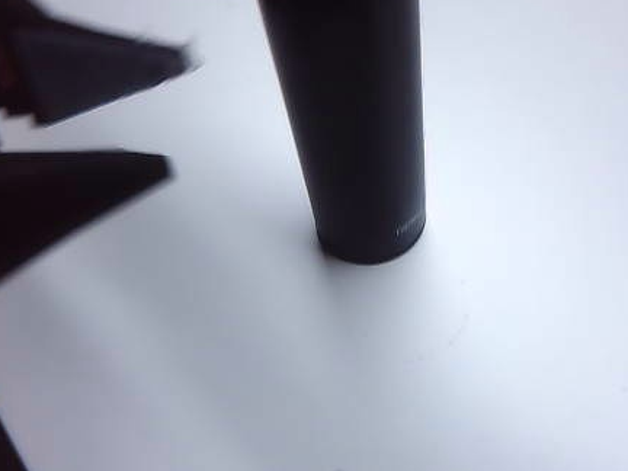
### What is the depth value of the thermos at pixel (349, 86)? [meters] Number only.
0.262

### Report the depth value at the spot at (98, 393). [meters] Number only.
0.351

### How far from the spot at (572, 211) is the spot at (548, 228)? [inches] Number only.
0.7

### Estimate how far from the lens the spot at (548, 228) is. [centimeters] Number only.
36.3

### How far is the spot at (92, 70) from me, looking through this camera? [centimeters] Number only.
28.7

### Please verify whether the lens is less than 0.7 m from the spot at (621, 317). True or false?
true

